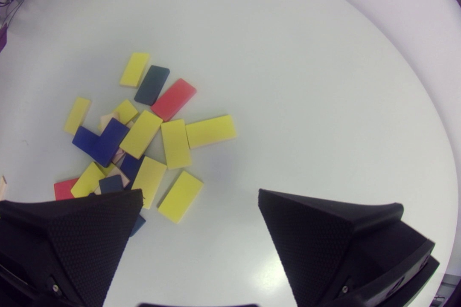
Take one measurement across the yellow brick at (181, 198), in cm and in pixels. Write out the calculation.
Real size ≈ 2.1 cm
Endpoints: (170, 190), (190, 204)
Apparent size = √((190 - 170)² + (204 - 190)²) = 24 px
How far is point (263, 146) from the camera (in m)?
0.169
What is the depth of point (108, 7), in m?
0.223
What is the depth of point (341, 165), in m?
0.161
